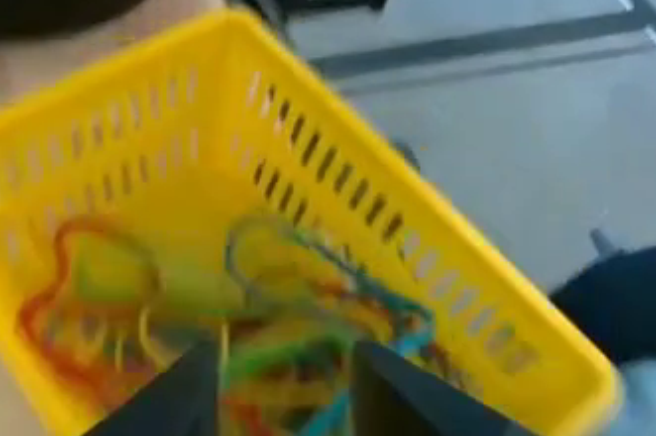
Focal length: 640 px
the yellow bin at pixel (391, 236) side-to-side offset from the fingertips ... Right 3.4 centimeters
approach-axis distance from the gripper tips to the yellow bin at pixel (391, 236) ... 7.9 centimeters
